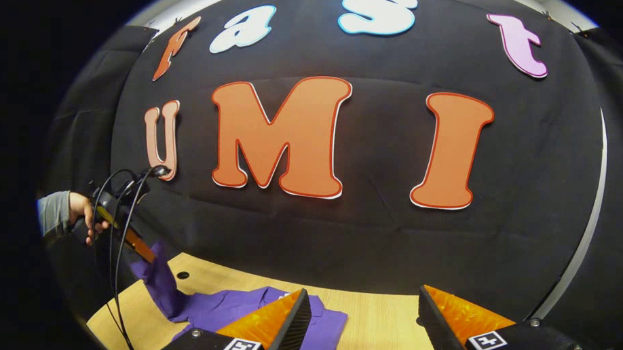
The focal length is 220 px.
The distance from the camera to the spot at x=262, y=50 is 46.3 centimeters.
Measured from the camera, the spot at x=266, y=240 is 60.4 centimeters away.
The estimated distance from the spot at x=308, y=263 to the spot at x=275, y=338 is 57.2 centimeters.
